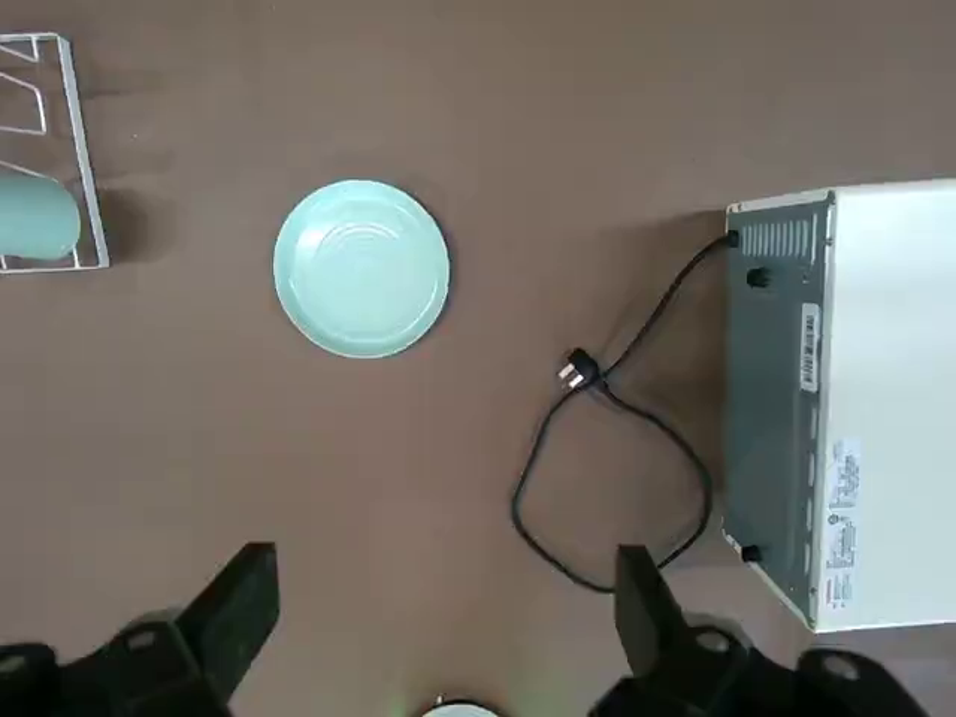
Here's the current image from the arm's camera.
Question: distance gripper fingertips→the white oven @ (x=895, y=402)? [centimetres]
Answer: approximately 43.2 cm

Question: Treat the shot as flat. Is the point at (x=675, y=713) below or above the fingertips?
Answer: below

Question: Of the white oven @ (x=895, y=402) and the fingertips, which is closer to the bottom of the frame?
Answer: the fingertips

